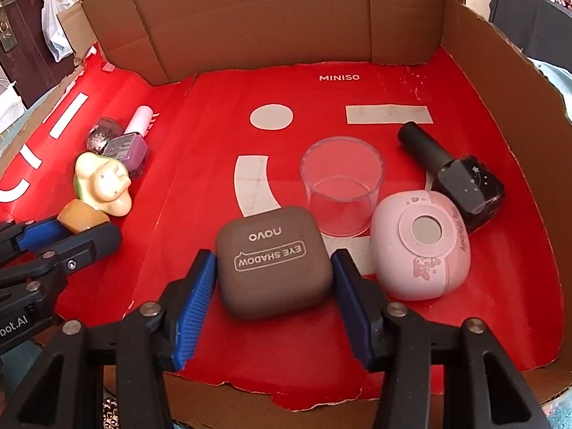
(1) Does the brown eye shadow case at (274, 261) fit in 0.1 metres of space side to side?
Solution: Yes.
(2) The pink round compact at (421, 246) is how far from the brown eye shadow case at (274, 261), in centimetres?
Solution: Approximately 6.1 centimetres.
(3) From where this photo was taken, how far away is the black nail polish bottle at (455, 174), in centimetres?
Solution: Estimated at 12.2 centimetres.
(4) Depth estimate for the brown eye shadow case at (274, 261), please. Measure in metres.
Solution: Depth: 0.112 metres.
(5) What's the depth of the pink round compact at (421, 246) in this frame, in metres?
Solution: 0.099 metres from the camera.
